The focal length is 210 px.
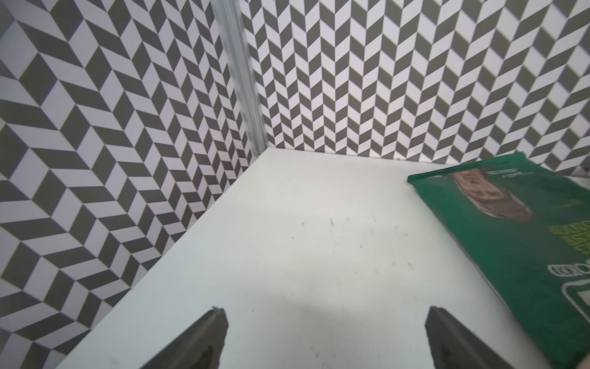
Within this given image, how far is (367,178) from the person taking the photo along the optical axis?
0.362 metres

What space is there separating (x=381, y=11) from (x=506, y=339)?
405mm

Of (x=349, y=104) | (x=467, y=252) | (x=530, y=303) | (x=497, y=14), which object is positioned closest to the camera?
(x=530, y=303)

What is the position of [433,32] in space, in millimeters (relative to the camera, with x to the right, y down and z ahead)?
(184, -229, 307)

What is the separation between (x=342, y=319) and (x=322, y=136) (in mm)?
348

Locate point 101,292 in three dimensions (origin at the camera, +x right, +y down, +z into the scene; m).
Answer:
(-0.250, 0.108, 0.245)

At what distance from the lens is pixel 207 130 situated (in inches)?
14.42

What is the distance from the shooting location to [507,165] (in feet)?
1.139

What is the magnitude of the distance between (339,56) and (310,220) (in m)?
0.280

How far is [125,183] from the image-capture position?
25.4cm

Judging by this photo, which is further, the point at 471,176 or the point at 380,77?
the point at 380,77

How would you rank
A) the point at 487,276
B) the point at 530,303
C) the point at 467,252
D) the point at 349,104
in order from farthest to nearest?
the point at 349,104 → the point at 467,252 → the point at 487,276 → the point at 530,303

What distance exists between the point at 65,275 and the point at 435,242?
40.5cm

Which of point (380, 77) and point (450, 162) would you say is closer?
point (380, 77)

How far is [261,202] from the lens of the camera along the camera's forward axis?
0.328 meters

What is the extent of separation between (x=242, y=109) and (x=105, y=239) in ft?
1.017

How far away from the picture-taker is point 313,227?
0.280 metres

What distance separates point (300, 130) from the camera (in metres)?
0.464

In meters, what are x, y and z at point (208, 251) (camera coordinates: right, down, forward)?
(-0.130, 0.068, 0.264)

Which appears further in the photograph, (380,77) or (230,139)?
(230,139)

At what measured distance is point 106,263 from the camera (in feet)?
0.815

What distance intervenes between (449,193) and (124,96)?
43.0 centimetres

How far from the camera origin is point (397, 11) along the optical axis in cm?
30.9
